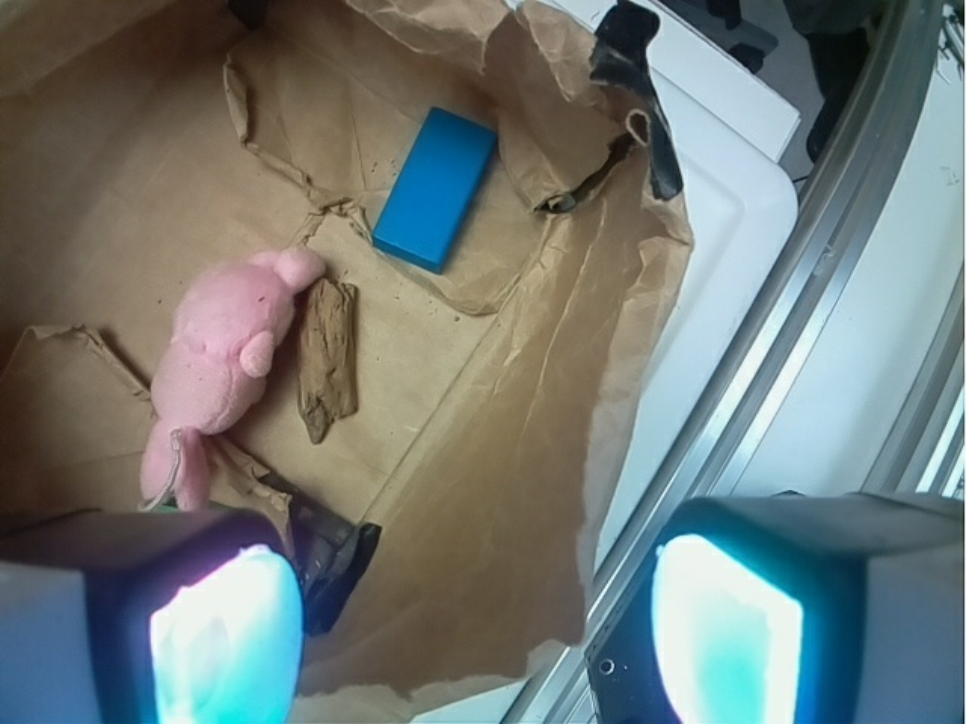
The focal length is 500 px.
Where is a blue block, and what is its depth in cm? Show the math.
Position in the image: (435, 187)
Endpoints: (402, 259), (468, 120)
Size in the image = √((468 − 402)² + (259 − 120)²) = 154 px
Physical size ≈ 6.3 cm
Distance from the camera = focal length × physical size / size in the image = 500 × 6.3 / 154 = 20.5 cm
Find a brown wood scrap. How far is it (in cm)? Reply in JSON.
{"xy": [328, 358], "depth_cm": 19.5}
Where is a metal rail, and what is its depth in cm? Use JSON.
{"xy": [800, 302], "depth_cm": 22.0}
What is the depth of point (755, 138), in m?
0.234
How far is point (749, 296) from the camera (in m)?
0.221
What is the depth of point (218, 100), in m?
0.201
